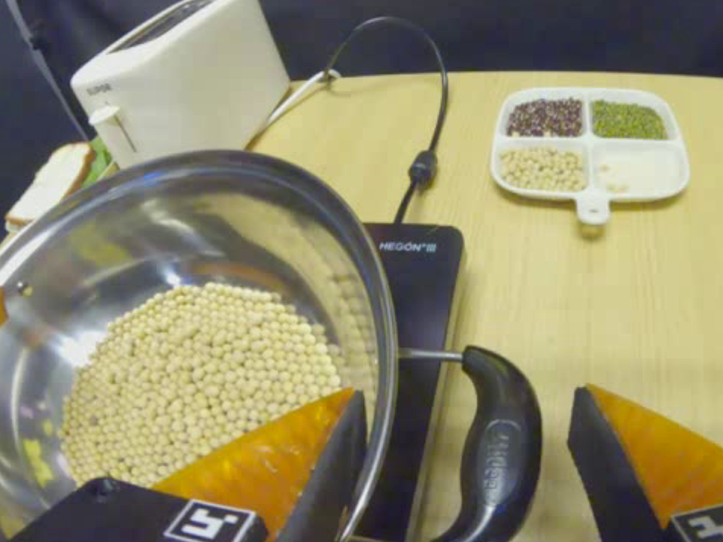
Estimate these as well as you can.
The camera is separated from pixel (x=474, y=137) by 408 mm.
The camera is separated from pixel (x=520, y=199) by 349 mm.
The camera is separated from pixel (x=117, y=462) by 214 mm.
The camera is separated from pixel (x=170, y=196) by 265 mm.
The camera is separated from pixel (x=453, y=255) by 259 mm.
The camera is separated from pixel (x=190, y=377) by 241 mm.
